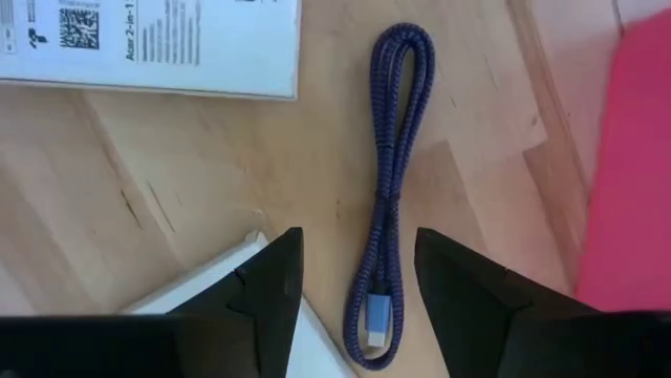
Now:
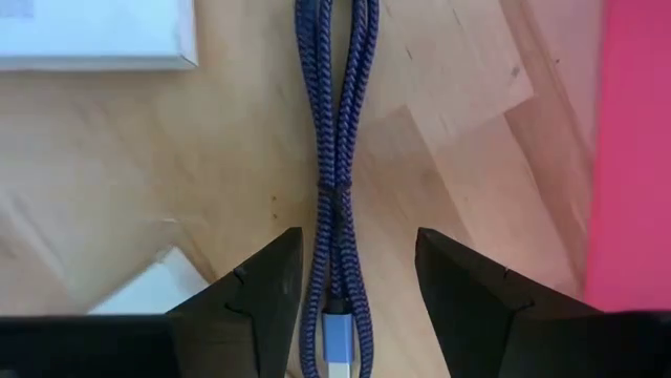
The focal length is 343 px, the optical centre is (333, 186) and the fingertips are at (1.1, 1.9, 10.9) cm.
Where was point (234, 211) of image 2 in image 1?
[307, 209]
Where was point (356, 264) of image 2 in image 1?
[397, 258]
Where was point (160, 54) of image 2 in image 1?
[274, 93]
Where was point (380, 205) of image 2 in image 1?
[419, 215]
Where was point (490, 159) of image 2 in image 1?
[508, 186]
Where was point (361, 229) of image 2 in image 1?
[403, 232]
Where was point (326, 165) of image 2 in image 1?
[384, 181]
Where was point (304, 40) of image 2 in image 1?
[378, 89]
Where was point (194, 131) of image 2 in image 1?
[285, 147]
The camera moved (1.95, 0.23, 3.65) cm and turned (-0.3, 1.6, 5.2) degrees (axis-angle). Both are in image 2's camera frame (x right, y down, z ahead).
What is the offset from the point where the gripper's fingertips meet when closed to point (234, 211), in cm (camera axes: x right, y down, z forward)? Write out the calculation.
Same point in image 1: (307, 209)
Lens distortion: small
With the camera's turn undone = (307, 209) rotated by (0.3, -1.6, -5.2) degrees = (299, 210)
Parallax in x = 299 − 234 = 65 px
Pixels from centre = 299 − 333 = -34 px
Depth = (focal length × move right − pixels from centre × move ahead) ÷ parallax = (343 × 1.95 − (-34) × 3.65) ÷ 65 = (668.85 − (-124.1)) ÷ 65 = 792.95 ÷ 65 = 12.2 cm
Right of the camera = (x − centre x) × depth ÷ focal length = (234 − 333) × 12.2 ÷ 343 = -3.5 cm
Down from the camera = (y − centre y) × depth ÷ focal length = (211 − 186) × 12.2 ÷ 343 = 0.9 cm
From the fingertips = (right, down, depth) − fingertips = (-3.5, 0.9, 12.2) − (1.1, 1.9, 10.9) = (-4.6, -1.0, 1.3) cm
Is that point where the fingertips would close? no
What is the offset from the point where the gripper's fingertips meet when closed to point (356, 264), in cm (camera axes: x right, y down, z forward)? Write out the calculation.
Same point in image 1: (397, 258)
Lens distortion: small
With the camera's turn undone = (397, 258) rotated by (0.3, -1.6, -5.2) degrees = (393, 250)
Parallax in x = 393 − 356 = 37 px
Pixels from centre = 393 − 333 = 60 px
Depth = (focal length × move right − pixels from centre × move ahead) ÷ parallax = (343 × 1.95 − 60 × 3.65) ÷ 37 = (668.85 − 219) ÷ 37 = 449.85 ÷ 37 = 12.2 cm
Right of the camera = (x − centre x) × depth ÷ focal length = (356 − 333) × 12.2 ÷ 343 = 0.8 cm
Down from the camera = (y − centre y) × depth ÷ focal length = (264 − 186) × 12.2 ÷ 343 = 2.8 cm
From the fingertips = (right, down, depth) − fingertips = (0.8, 2.8, 12.2) − (1.1, 1.9, 10.9) = (-0.3, 0.9, 1.3) cm
Is that point where the fingertips would close? maybe
